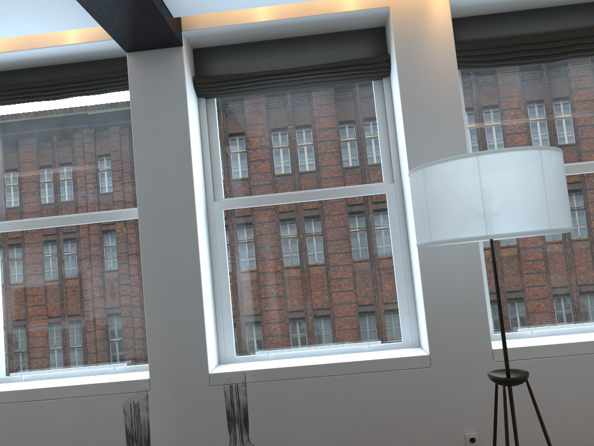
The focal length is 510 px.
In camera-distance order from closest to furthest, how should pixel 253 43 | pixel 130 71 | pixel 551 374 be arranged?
pixel 551 374, pixel 130 71, pixel 253 43

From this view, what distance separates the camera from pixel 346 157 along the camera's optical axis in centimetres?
380

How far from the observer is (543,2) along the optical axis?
11.9ft

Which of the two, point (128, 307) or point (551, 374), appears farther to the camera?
point (128, 307)

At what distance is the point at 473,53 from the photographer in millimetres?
3643

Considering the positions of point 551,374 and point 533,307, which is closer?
point 551,374

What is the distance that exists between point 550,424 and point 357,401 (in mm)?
1212

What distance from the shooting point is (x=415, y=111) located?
3.42m

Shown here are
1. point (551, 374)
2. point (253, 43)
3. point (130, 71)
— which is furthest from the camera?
point (253, 43)

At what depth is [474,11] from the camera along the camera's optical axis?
3673 mm

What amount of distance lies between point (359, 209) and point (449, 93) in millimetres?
998

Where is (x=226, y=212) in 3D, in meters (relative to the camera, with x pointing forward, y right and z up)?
(3.78, -0.52, 0.07)

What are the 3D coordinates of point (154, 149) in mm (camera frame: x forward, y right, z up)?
(3498, -968, 499)

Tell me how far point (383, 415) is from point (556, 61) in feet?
9.17

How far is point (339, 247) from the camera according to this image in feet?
12.2

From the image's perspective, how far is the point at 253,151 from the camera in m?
3.84

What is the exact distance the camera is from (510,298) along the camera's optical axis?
362 cm

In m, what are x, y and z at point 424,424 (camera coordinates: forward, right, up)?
(3.26, 0.81, -1.28)

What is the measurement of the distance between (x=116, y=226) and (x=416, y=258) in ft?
7.14

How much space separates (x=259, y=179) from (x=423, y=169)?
1.71m

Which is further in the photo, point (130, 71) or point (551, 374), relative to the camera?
point (130, 71)

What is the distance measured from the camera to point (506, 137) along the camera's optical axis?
3740 millimetres

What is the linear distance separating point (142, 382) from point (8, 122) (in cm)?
226
